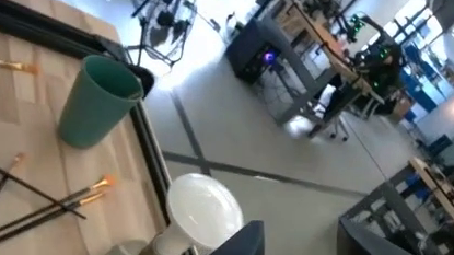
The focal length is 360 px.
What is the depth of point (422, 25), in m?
4.389
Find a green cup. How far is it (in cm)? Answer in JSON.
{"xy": [109, 99], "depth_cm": 46.6}
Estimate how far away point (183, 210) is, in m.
0.358
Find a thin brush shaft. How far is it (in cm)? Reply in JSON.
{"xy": [83, 192], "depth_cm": 48.6}
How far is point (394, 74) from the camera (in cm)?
373.4
